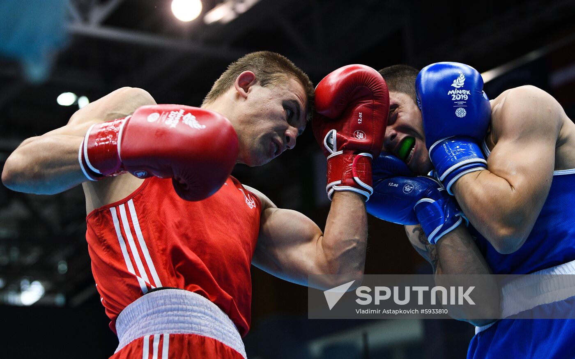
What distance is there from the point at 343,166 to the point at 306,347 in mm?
4191

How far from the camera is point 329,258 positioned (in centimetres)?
255

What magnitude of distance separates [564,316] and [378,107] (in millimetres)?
1073

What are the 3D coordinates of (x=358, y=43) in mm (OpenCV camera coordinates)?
(1010, -1924, 8844)

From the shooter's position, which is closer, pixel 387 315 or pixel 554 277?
pixel 554 277

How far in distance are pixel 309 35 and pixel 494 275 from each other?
24.4 ft

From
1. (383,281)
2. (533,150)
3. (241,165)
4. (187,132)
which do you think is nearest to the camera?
(187,132)

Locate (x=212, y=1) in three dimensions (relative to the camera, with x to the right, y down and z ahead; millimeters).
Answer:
(-894, -2113, 7406)

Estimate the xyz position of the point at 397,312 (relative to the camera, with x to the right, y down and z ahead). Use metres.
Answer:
(1.03, 1.24, 5.82)

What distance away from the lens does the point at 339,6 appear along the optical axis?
8.61 m

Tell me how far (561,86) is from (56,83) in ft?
22.0

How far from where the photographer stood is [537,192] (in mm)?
2119

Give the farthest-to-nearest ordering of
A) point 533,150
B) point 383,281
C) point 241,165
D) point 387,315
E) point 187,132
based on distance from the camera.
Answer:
point 241,165
point 387,315
point 383,281
point 533,150
point 187,132

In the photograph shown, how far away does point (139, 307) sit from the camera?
2.04 meters

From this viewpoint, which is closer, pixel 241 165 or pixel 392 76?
pixel 392 76

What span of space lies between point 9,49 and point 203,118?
18.0ft

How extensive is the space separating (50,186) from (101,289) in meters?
0.43

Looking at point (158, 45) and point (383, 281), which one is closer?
point (383, 281)

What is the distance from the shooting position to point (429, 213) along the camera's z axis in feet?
8.13

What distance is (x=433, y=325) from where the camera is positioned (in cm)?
562

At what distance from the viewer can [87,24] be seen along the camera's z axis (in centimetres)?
709

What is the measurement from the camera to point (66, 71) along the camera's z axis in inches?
351

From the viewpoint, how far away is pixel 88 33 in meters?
7.07
